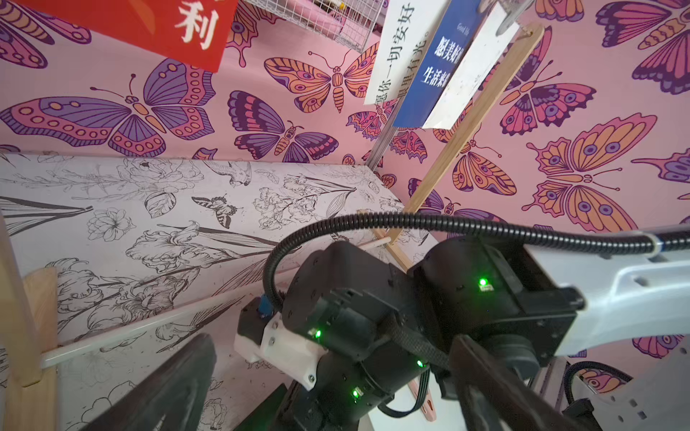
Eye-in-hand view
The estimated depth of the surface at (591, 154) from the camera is 53.5cm.
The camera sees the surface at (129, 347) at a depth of 27.8cm.
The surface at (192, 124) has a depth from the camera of 52.2cm.
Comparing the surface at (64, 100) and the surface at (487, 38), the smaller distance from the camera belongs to the surface at (487, 38).
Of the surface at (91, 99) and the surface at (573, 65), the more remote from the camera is the surface at (573, 65).
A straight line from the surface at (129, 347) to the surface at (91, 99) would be 39.1cm long.
